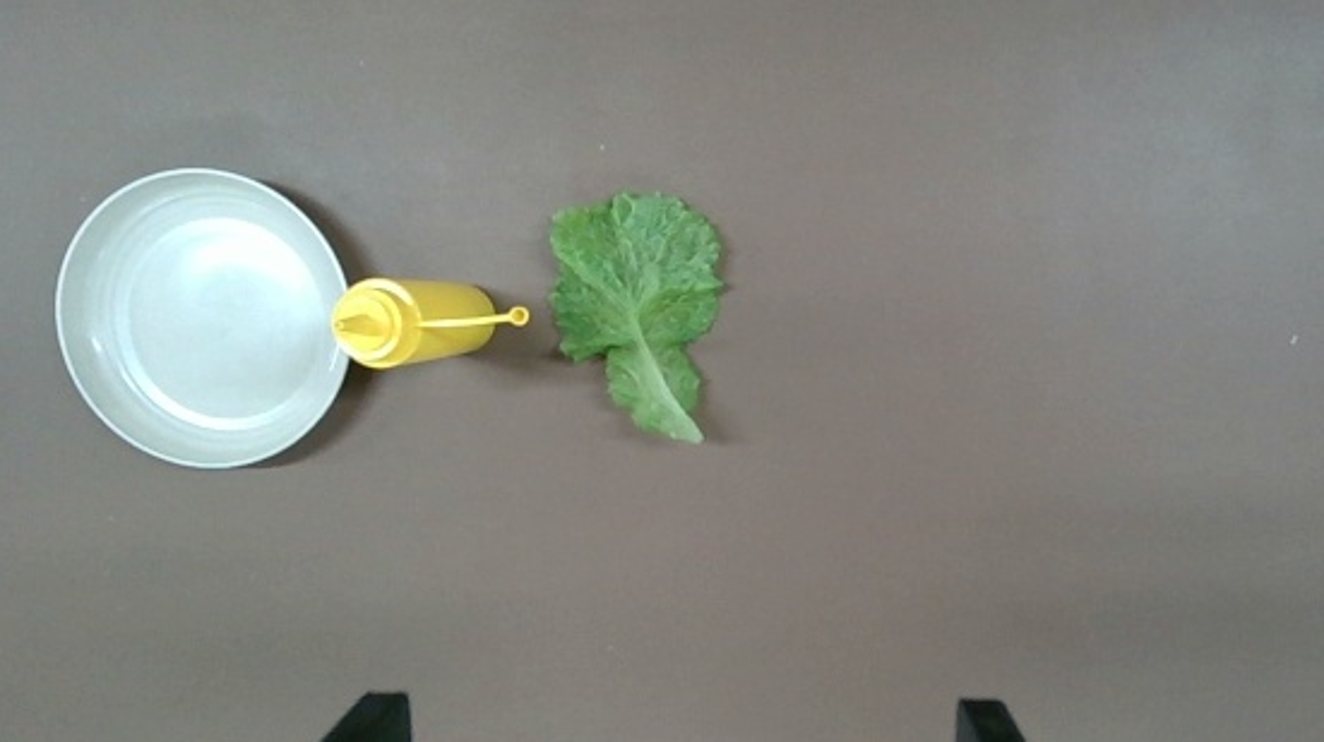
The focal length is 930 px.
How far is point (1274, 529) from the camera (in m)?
0.64
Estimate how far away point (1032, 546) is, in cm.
64.0
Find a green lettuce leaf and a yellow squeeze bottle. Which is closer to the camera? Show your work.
Green lettuce leaf: pixel (642, 296), depth ≈ 61.0 cm
Yellow squeeze bottle: pixel (409, 325), depth ≈ 48.3 cm
Depths: 48.3 < 61.0
Closer: yellow squeeze bottle
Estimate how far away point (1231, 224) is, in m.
0.62
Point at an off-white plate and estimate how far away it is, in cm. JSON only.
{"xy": [195, 315], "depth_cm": 62.8}
